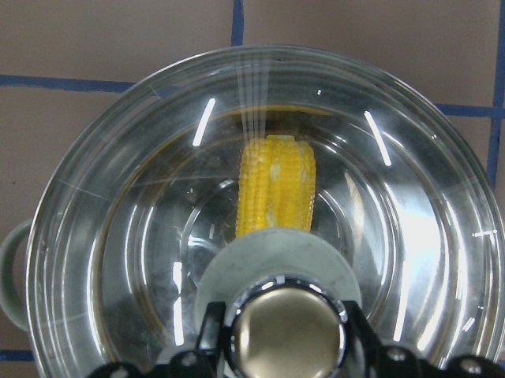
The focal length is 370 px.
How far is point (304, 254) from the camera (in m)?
0.145
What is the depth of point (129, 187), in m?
0.199
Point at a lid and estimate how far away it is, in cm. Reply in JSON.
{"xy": [428, 268], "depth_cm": 21.9}
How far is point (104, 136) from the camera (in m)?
0.179
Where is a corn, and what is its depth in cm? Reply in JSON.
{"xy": [278, 167], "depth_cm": 22.7}
